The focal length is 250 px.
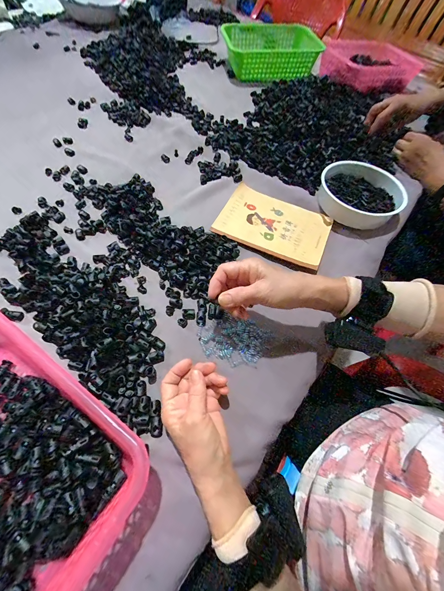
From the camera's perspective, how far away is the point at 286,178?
0.544 meters

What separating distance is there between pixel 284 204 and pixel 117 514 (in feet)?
1.722

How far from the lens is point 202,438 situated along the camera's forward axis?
257 mm

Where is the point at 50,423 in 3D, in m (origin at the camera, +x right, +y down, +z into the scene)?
(-0.195, 0.146, 0.281)

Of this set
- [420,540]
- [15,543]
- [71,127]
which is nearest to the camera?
[420,540]

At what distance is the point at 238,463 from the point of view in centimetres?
29.0

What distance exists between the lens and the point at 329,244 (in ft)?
1.589

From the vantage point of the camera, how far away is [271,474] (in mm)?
289

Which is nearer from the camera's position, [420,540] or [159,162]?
[420,540]

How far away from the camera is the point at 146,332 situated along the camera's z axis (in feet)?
1.173

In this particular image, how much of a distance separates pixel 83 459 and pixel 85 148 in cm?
63.4

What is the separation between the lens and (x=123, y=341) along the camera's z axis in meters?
0.340

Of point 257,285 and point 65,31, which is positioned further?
point 65,31

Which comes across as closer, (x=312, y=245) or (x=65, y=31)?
(x=312, y=245)

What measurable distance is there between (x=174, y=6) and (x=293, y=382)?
5.047 feet

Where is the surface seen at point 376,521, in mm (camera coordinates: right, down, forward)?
(155, 227, 249)

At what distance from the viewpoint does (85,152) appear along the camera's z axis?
0.577 metres

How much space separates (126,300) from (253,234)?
257 millimetres

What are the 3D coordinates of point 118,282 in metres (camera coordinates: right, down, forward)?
(-0.166, -0.020, 0.400)

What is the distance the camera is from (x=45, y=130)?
605 mm

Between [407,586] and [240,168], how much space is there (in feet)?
2.142

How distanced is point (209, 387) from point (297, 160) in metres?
0.512

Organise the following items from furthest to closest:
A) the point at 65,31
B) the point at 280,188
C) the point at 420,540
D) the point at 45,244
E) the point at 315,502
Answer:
the point at 65,31
the point at 280,188
the point at 45,244
the point at 315,502
the point at 420,540
